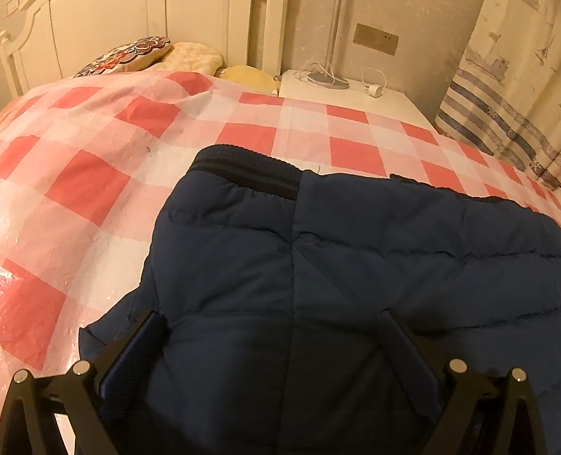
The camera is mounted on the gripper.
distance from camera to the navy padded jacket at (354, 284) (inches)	4.6
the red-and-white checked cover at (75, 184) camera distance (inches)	5.9
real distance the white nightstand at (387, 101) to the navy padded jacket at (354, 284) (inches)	34.9
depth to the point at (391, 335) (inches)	3.6
